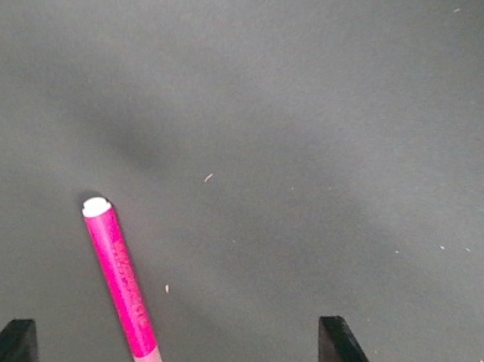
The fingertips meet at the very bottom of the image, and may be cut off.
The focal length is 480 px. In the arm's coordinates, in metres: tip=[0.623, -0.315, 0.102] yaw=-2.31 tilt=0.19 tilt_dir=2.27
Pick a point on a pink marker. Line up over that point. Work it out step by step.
Pink marker: at (97, 211)
Spot straight below the gripper: (195, 226)
Error right in the image ≈ -0.052 m
Error up in the image ≈ 0.012 m
Image right, in the arm's axes = (cos(yaw), sin(yaw)) = (cos(-2.31), sin(-2.31)) = (-0.674, -0.739)
Image up, in the arm's axes = (-sin(yaw), cos(yaw)) = (0.739, -0.674)
Move = error right · image right + error up · image up = -0.052 · (-0.674, -0.739) + 0.012 · (0.739, -0.674) = (0.044, 0.030) m
Target = tip + move = (0.623, -0.315) + (0.044, 0.030) = (0.667, -0.285) m
Distance to move = √(0.044² + 0.030²) = 0.053 m
Lined up to begin with (within 0.02 m)? 0.053 ≥ 0.02, so no
